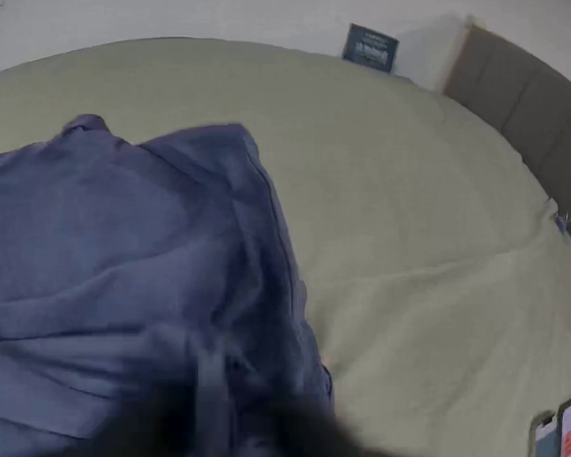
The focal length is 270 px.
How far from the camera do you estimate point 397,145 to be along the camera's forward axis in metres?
0.274

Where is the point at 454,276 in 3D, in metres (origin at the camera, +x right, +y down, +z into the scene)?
(0.133, 0.032, 0.183)

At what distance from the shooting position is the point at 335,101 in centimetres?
30.9

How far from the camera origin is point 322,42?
557 mm

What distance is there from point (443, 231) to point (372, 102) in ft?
0.693

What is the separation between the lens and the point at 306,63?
1.311ft

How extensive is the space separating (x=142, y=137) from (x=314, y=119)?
0.548 feet

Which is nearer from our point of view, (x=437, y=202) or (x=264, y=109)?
(x=437, y=202)

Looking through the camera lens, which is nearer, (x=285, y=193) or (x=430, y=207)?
(x=285, y=193)

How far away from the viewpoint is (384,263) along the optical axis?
0.569ft

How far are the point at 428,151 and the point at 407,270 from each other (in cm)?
18.0

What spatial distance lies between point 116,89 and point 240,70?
0.162 meters

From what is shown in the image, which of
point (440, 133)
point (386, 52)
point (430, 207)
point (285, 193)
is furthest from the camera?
point (386, 52)

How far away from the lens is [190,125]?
0.221 meters

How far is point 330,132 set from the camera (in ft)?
0.839

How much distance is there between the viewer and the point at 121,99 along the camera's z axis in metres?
0.240

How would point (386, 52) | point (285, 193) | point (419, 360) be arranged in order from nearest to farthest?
point (419, 360)
point (285, 193)
point (386, 52)

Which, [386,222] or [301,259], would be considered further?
[386,222]

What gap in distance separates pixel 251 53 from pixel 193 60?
0.343 ft

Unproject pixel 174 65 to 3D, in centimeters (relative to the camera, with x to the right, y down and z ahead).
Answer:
(-14.2, -23.6, 31.6)

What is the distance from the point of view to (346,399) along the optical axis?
0.119 metres

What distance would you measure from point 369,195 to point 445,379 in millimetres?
143

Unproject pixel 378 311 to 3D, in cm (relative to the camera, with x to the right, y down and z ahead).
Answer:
(5.7, 4.7, 15.2)
